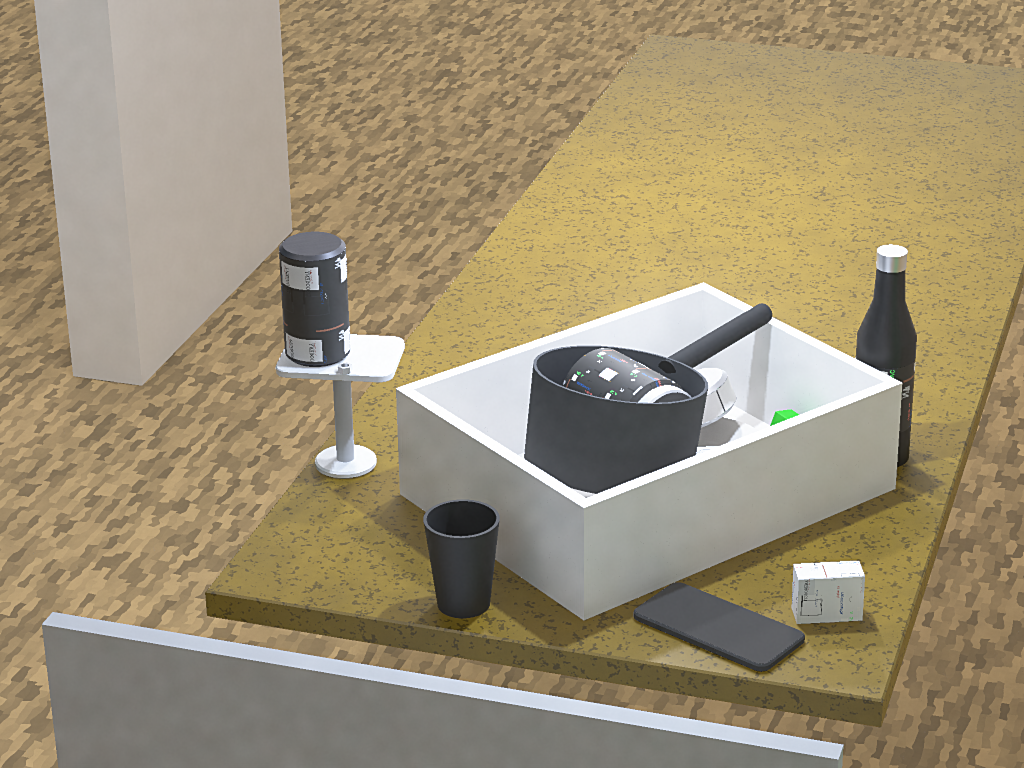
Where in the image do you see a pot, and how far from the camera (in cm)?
(618, 429), 235.1 cm

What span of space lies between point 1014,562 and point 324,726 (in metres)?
2.351

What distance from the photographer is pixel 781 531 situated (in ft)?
8.059

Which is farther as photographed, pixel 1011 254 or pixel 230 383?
pixel 230 383

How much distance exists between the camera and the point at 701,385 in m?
2.441

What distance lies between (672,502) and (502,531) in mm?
171

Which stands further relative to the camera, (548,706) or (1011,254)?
(1011,254)

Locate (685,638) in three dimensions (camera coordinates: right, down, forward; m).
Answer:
(0.158, 0.232, 2.292)

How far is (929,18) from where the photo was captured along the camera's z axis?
661.6 cm

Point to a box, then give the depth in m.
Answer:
(828, 592), 2.305 m

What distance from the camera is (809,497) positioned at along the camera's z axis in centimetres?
246.3

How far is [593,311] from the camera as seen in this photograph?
292.0 cm

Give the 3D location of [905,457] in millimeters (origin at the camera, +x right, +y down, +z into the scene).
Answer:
(404, 75, 2584)

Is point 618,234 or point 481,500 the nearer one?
point 481,500

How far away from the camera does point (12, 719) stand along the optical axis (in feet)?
12.489

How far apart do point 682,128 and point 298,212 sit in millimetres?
2205

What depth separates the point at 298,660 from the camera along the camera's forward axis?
203.0 cm

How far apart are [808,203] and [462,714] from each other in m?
1.365

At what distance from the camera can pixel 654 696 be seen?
383.9cm
